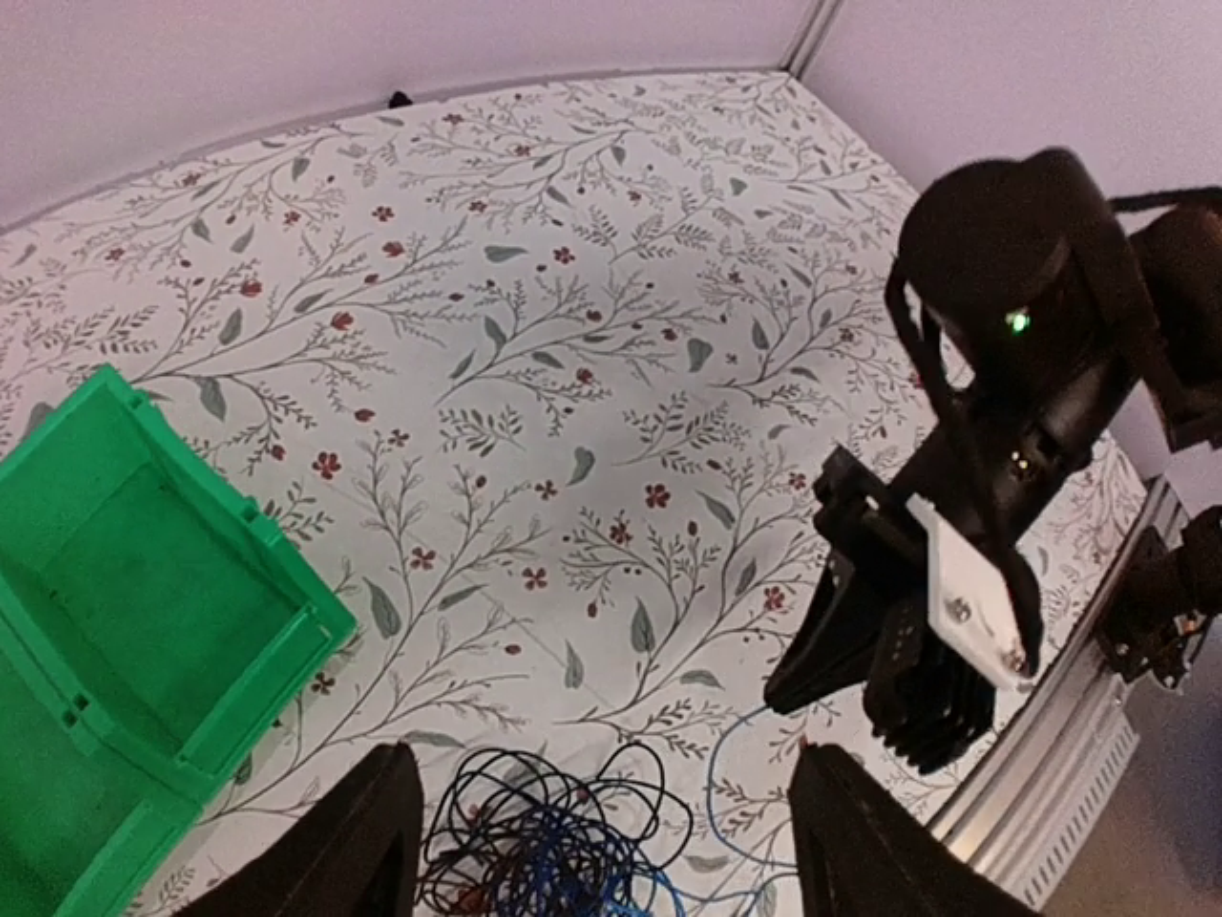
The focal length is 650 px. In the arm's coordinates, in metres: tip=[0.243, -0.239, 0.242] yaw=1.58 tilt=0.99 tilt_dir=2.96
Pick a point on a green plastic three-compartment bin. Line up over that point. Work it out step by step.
Green plastic three-compartment bin: at (167, 619)
Going straight down, the gripper lands at: (475, 780)
Error right in the image ≈ -0.172 m
Error up in the image ≈ 0.060 m
Image right, in the arm's axes = (cos(yaw), sin(yaw)) = (cos(1.58), sin(1.58)) = (-0.009, 1.000)
Image up, in the arm's axes = (-sin(yaw), cos(yaw)) = (-1.000, -0.009)
Move = error right · image right + error up · image up = -0.172 · (-0.009, 1.000) + 0.060 · (-1.000, -0.009) = (-0.058, -0.173) m
Target = tip + move = (0.243, -0.239) + (-0.058, -0.173) = (0.185, -0.412) m
Distance to move = √((-0.058)² + (-0.173)²) = 0.182 m
Lined up before moving (within 0.02 m)? 0.182 ≥ 0.02, so no
